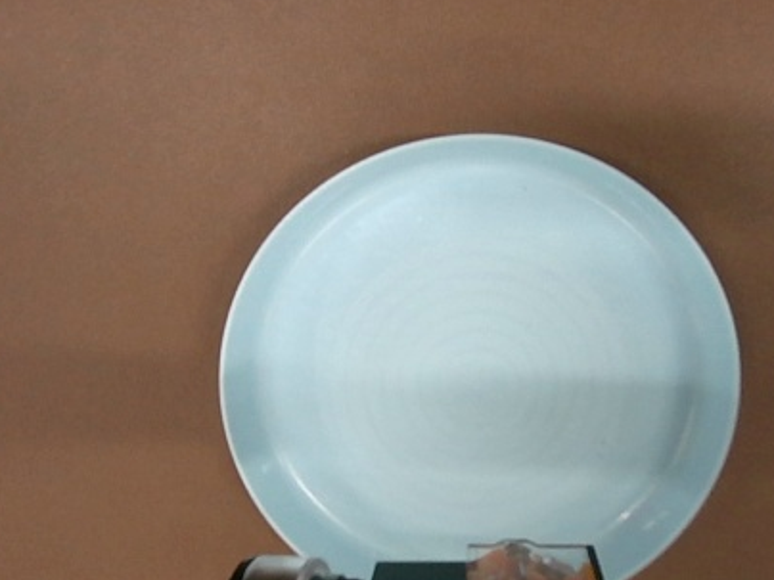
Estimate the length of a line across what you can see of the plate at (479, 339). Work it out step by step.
Actual size ≈ 18.2 cm
Edges: (223, 352), (738, 364)
Size in pixels = √((738 - 223)² + (364 - 352)²) = 515 px
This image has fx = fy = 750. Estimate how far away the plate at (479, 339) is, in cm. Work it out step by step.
Depth = focal length × actual size / size in pixels = 750 × 18.2 / 515 = 26.5 cm
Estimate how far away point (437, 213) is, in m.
0.26
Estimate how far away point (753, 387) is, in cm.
28.5
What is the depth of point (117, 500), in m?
0.30
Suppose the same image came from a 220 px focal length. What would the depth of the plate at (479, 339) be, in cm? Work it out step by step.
Depth = focal length × actual size / size in pixels = 220 × 18.2 / 515 = 7.8 cm
